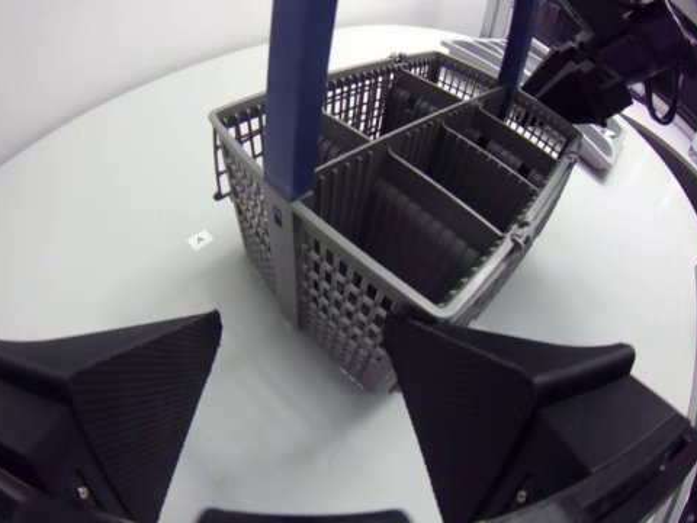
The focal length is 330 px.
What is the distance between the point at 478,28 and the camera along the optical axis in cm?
110.4

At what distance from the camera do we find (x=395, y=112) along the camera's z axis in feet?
0.795

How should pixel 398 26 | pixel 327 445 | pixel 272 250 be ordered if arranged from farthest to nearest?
pixel 398 26 > pixel 327 445 > pixel 272 250

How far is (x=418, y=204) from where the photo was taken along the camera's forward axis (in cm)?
16.3

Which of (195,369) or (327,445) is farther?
(327,445)

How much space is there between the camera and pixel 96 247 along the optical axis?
224 millimetres

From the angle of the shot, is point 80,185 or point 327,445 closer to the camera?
point 327,445

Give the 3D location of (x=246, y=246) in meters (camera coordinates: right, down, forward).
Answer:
(-0.071, -0.010, 0.221)

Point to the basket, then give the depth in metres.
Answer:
[434,189], 0.150 metres

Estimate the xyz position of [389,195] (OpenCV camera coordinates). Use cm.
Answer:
(2.3, -3.5, 17.4)

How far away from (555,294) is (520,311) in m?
0.049

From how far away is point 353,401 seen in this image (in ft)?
0.619

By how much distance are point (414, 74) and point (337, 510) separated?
0.970ft

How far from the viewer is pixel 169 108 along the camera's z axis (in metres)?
0.360

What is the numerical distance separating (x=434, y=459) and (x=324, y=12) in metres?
0.125

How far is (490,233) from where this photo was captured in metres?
0.145

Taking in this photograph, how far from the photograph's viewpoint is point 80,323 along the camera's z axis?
0.184m

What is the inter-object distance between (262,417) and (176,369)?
0.125m
